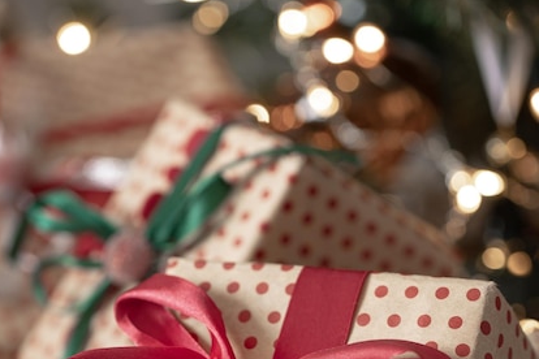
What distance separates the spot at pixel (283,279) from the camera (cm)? Approximately 60.9 cm.
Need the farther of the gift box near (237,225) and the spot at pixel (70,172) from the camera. My answer is the spot at pixel (70,172).
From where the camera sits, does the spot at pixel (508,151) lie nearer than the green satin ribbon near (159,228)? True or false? false
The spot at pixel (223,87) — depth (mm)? That's 927 mm.
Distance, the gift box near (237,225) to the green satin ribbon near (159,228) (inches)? It's about 1.9 in.
